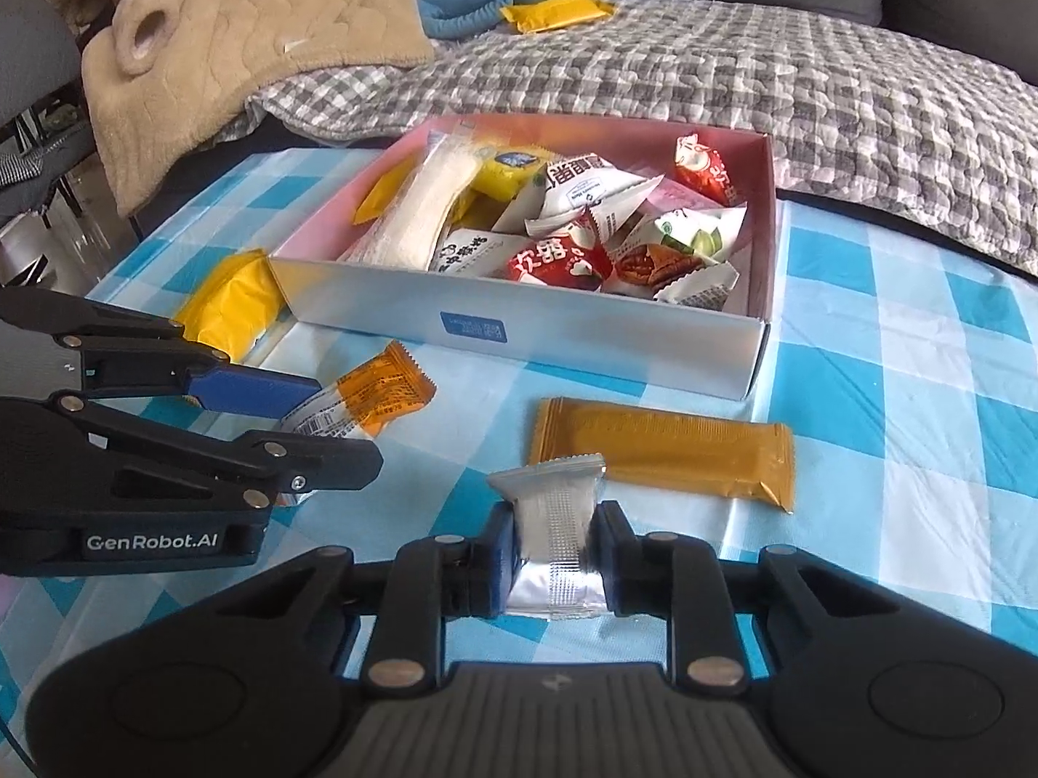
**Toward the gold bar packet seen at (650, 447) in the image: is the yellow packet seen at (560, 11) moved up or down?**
Down

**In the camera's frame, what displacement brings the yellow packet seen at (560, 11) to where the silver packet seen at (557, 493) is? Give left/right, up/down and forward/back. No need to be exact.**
0.01m left, 0.47m down, 0.39m back

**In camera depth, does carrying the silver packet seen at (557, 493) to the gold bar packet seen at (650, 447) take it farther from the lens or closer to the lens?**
Farther

